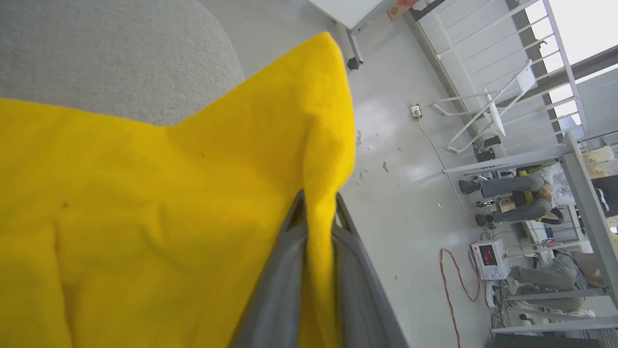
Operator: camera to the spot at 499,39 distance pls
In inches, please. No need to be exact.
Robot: around 91 in
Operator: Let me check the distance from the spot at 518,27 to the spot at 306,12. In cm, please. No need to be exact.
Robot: around 235 cm
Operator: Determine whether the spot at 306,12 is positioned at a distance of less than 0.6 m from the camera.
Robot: no
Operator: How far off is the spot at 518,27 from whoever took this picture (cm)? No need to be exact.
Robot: around 220 cm
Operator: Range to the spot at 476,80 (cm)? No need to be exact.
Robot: around 261 cm
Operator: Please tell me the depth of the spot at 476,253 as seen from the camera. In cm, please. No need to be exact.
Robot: around 183 cm
